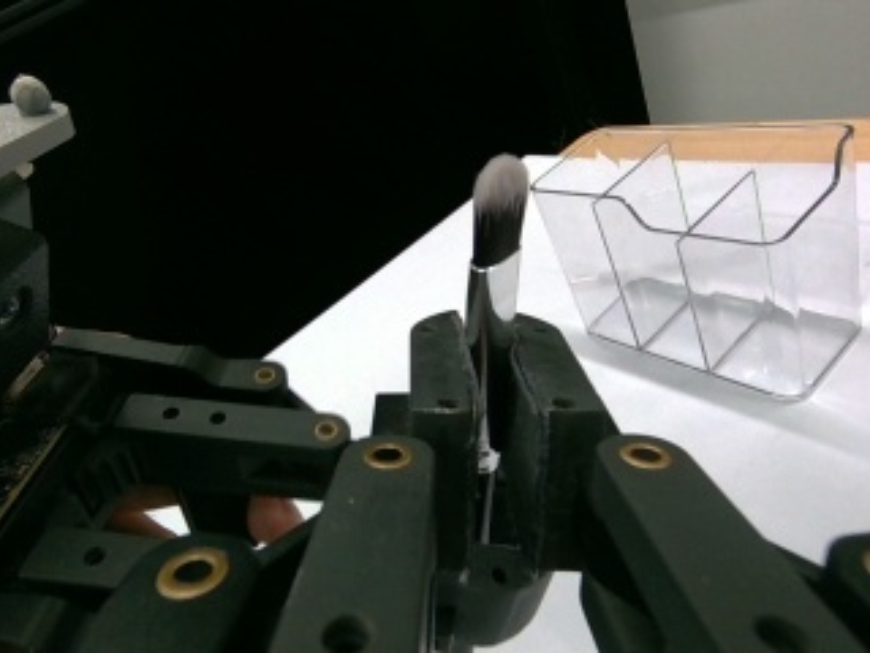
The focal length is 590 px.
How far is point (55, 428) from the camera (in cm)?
11.5
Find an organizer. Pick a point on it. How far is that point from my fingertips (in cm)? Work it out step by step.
Where the fingertips would meet: pixel (475, 360), depth ≈ 11.2 cm
Organizer: pixel (762, 306), depth ≈ 23.3 cm
Forward = object depth - fingertip depth = 23.3 - 11.2 = 12.1 cm
Right of the fingertips ≈ 12.4 cm
Down from the fingertips ≈ -1.4 cm
Straight-line distance = sqrt(forward^2 + right^2 + down^2) = sqrt(12.1^2 + 12.4^2 + (-1.4)^2) = 17.4 cm
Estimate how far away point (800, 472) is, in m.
0.233
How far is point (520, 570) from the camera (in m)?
0.085
